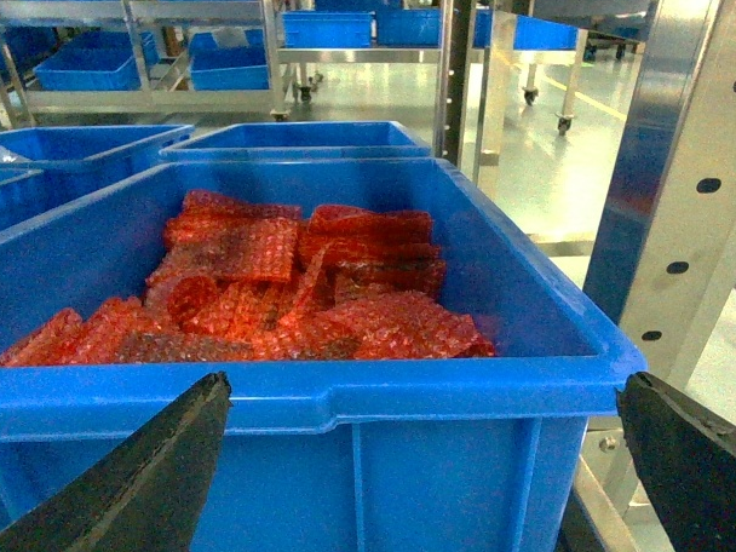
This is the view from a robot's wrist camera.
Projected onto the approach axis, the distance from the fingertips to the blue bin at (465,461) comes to 5 centimeters.
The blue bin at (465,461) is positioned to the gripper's right.
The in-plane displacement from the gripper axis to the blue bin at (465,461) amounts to 2 centimeters to the right and 9 centimeters down.
